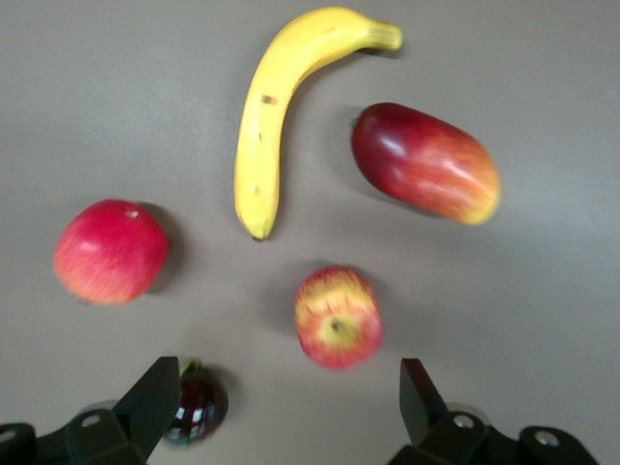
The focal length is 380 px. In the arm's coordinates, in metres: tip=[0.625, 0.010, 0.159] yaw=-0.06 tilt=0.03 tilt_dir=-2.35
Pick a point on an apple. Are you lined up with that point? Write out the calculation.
Apple: pixel (339, 325)
Spot straight below the gripper: (302, 305)
Gap right in the image ≈ 0.026 m
Gap up in the image ≈ -0.012 m
Image right, in the arm's axes = (cos(yaw), sin(yaw)) = (cos(-0.06), sin(-0.06)) = (0.998, -0.060)
Image up, in the arm's axes = (-sin(yaw), cos(yaw)) = (0.060, 0.998)
Move = gap right · image right + gap up · image up = 0.026 · (0.998, -0.060) + (-0.012) · (0.060, 0.998) = (0.025, -0.014) m
Goal = tip + move = (0.625, 0.010) + (0.025, -0.014) = (0.650, -0.004) m
Length of the move = √(0.025² + (-0.014)²) = 0.029 m
Lined up (within 0.02 m)? 0.029 ≥ 0.02, so no
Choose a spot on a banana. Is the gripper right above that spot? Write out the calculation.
Banana: pixel (325, 34)
Spot straight below the gripper: (302, 305)
Gap right in the image ≈ 0.020 m
Gap up in the image ≈ 0.194 m
Image right, in the arm's axes = (cos(yaw), sin(yaw)) = (cos(-0.06), sin(-0.06)) = (0.998, -0.060)
Image up, in the arm's axes = (-sin(yaw), cos(yaw)) = (0.060, 0.998)
Move = gap right · image right + gap up · image up = 0.020 · (0.998, -0.060) + 0.194 · (0.060, 0.998) = (0.032, 0.192) m
Goal = tip + move = (0.625, 0.010) + (0.032, 0.192) = (0.657, 0.202) m
Length of the move = √(0.032² + 0.192²) = 0.195 m
Lined up (within 0.02 m)? 0.195 ≥ 0.02, so no
